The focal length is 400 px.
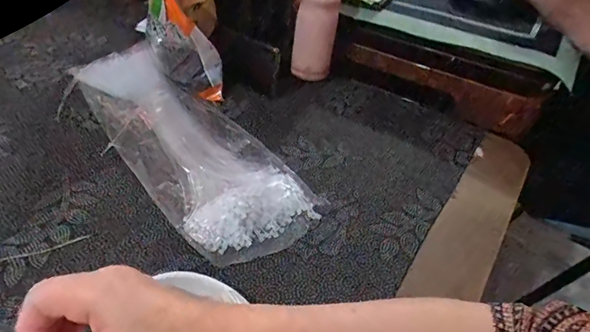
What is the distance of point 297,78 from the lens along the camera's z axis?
2.155ft

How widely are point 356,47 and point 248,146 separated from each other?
306 mm

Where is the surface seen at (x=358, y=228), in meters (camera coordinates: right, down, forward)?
(0.067, 0.067, 0.426)

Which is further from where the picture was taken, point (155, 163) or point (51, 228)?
point (155, 163)

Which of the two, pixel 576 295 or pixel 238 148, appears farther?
pixel 576 295

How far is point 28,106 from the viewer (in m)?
0.55

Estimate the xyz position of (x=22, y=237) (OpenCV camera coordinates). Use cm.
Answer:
(-26.5, 7.0, 39.0)

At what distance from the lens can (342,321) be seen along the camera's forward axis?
26.2cm

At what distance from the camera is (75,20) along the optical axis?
30.66 inches

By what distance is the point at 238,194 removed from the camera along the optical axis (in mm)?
407

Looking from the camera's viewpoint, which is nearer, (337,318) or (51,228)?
(337,318)

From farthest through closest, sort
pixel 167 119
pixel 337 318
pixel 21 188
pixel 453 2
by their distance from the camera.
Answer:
pixel 453 2, pixel 167 119, pixel 21 188, pixel 337 318

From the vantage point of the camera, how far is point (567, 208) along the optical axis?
73.3 centimetres

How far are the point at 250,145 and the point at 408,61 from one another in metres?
0.31

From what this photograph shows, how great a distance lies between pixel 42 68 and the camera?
24.53 inches

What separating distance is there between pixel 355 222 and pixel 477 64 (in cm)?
31.8

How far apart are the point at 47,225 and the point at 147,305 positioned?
0.25 meters

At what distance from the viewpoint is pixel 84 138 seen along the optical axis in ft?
1.66

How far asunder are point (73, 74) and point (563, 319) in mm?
671

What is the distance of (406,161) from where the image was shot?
51.8 cm

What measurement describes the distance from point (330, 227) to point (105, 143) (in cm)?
29.8

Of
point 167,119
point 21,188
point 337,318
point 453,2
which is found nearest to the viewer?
point 337,318

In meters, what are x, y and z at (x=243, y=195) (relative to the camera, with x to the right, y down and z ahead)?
(-0.053, 0.030, 0.406)
